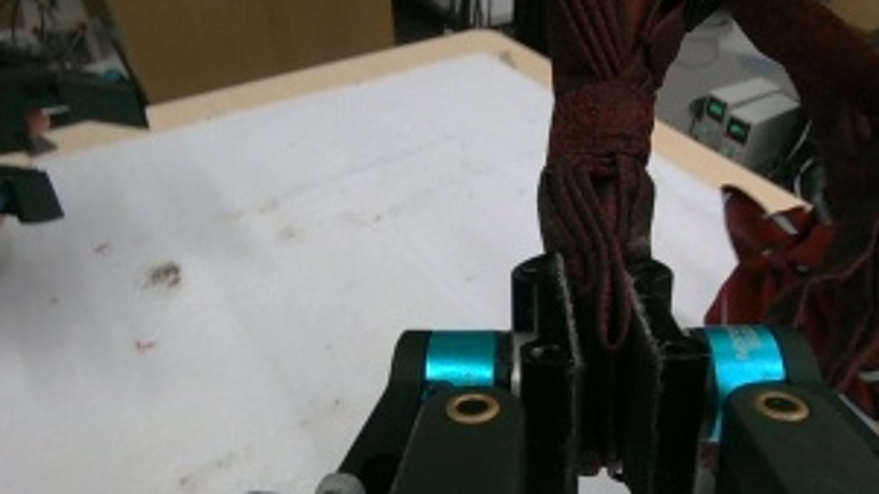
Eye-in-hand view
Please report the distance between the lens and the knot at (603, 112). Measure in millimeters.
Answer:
97
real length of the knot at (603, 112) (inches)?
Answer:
0.6
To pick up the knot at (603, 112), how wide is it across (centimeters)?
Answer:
1.1
